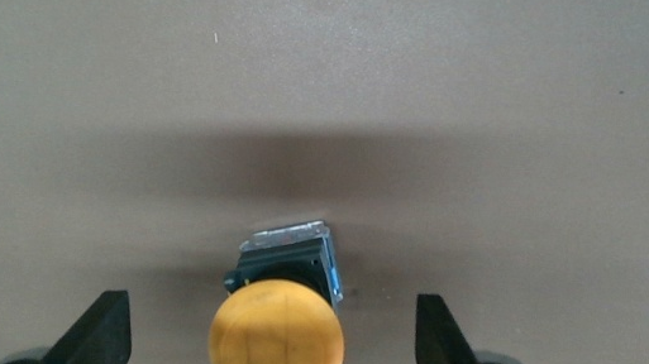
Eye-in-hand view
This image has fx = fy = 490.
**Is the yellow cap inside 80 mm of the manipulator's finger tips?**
yes

